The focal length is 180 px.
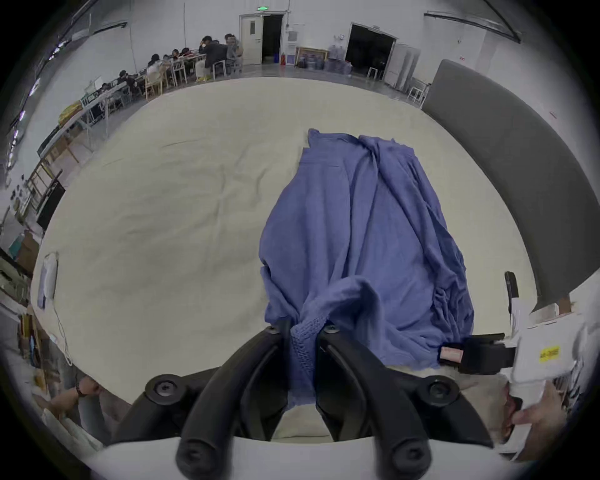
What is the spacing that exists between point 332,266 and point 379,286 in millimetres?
70

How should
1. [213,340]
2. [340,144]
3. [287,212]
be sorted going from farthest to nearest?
[340,144] > [287,212] > [213,340]

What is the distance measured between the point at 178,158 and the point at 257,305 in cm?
37.2

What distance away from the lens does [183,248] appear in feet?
0.724

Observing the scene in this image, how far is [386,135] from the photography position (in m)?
0.458

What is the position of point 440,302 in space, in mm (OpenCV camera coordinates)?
(214, 94, 206)

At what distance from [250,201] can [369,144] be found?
11.77 inches

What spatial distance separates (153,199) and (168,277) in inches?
6.76

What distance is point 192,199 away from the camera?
264mm

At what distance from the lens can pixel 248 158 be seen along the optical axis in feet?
1.063

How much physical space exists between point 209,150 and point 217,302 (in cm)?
32.8

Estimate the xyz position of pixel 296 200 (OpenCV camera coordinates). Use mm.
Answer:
(-7, -61, 266)

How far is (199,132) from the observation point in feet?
1.248

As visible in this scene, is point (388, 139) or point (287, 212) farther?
point (388, 139)

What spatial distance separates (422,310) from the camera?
7.78 inches

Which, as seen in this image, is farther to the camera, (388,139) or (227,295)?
(388,139)

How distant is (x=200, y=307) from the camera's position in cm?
18.7

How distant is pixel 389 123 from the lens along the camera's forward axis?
53.0cm

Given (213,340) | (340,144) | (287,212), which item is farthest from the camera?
(340,144)

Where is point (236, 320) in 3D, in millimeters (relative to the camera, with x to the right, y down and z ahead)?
(-74, 93, 185)

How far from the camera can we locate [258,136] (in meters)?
0.373

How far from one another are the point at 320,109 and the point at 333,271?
55.8cm
